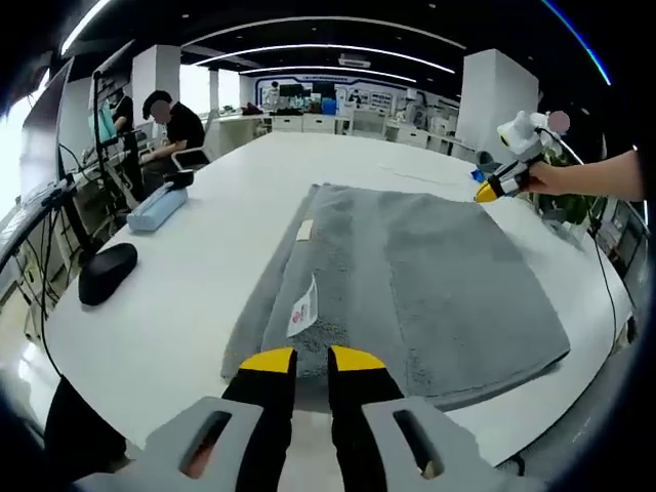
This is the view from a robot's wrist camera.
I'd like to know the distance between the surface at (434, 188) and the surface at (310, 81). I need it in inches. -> 266.0 inches
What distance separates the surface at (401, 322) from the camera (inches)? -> 6.5 inches
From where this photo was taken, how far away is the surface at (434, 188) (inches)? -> 17.9 inches
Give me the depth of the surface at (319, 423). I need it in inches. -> 4.1 inches
